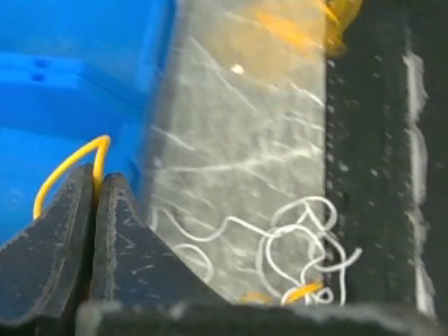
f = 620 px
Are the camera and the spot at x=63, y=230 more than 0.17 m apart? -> Nope.
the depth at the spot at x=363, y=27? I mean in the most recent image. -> 0.534 m.
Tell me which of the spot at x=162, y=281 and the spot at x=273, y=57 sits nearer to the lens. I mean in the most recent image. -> The spot at x=162, y=281.
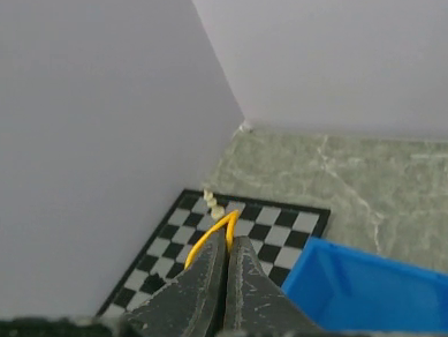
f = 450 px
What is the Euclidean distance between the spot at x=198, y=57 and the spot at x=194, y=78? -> 0.045 m.
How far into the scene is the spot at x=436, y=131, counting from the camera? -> 0.802 m.
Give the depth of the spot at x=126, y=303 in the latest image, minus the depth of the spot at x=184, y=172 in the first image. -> 0.237 m.
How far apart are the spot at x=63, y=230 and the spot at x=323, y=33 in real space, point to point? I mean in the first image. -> 0.468 m.
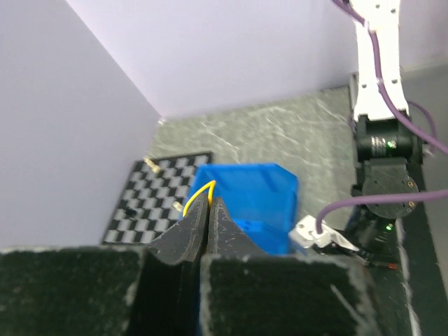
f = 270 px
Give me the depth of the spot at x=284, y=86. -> 0.887 m.
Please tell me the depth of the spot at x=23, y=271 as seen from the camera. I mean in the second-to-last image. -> 0.649 m.
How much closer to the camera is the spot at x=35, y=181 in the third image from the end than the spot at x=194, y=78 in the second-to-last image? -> 0.377 m.
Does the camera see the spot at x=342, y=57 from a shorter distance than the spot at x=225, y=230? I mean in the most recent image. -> Nope.
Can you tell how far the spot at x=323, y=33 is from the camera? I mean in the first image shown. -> 0.538 m.
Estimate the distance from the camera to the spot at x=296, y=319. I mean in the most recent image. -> 0.029 m.
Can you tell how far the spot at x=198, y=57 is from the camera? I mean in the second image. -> 0.902 m.
